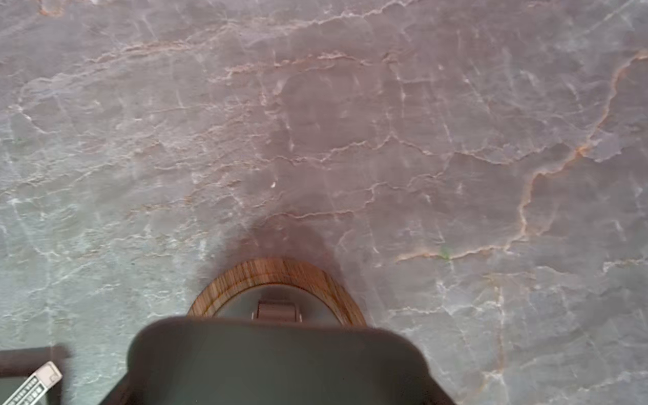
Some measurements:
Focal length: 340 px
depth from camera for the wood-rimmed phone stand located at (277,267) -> roughly 16.4 cm
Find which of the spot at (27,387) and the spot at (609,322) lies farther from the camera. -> the spot at (609,322)
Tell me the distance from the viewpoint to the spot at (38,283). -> roughly 16.6 cm
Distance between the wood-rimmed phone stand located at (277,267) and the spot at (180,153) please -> roughly 8.9 cm
